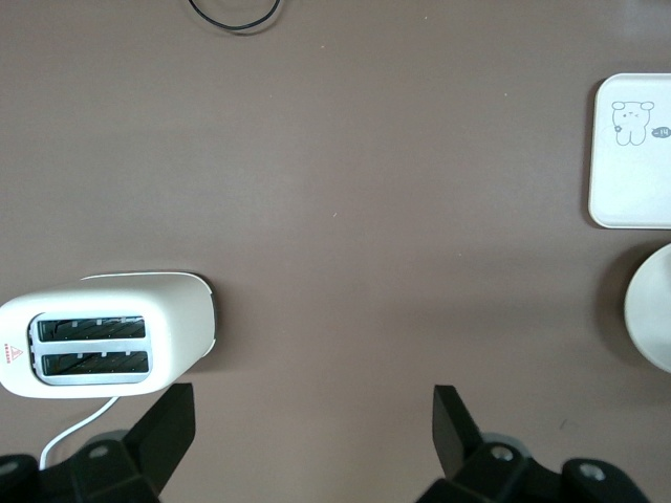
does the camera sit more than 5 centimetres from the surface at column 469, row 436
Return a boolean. true
